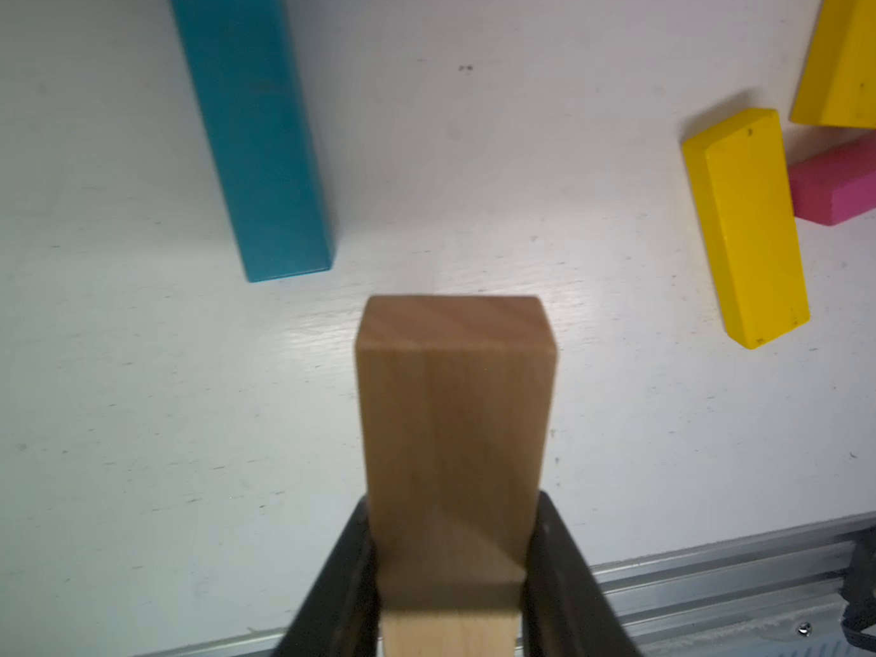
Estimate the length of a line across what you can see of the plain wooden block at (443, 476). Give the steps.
Real span ~ 2.8 cm
Opposite edges: (367, 476), (539, 476)
Span in the image = 539 - 367 = 172 px
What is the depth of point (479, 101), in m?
0.15
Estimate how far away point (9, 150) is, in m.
0.14
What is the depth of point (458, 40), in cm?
14.3
